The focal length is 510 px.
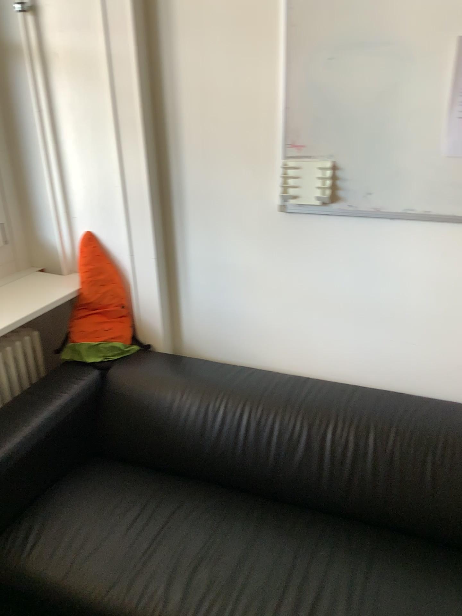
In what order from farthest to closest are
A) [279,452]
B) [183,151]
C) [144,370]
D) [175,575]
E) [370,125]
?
[144,370]
[183,151]
[279,452]
[370,125]
[175,575]

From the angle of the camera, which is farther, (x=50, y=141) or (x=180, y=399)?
(x=50, y=141)

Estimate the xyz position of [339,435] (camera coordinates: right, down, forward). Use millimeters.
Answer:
(338, 416, 1579)

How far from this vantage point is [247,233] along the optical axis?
1759 millimetres

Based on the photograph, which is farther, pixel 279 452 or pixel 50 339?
pixel 50 339

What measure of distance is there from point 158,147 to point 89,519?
1.23 m

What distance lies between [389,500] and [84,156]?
1.57m

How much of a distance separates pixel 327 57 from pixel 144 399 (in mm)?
1239

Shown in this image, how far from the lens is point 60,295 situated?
1.93 meters

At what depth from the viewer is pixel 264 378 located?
189 centimetres

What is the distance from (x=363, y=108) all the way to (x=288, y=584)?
1.30 meters

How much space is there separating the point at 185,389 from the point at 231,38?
114cm

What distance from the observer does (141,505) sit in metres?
1.60

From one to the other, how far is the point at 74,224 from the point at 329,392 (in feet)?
3.85

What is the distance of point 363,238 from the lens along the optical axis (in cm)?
160

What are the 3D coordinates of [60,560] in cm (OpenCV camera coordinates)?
(-46, 71, 139)

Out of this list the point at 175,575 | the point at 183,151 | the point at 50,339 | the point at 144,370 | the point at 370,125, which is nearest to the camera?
the point at 175,575

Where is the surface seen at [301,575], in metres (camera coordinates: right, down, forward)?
(0.18, 0.71, 1.33)

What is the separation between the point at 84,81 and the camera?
5.82 feet

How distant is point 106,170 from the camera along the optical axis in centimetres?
188

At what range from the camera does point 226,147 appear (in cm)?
168

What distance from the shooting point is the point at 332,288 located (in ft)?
5.60
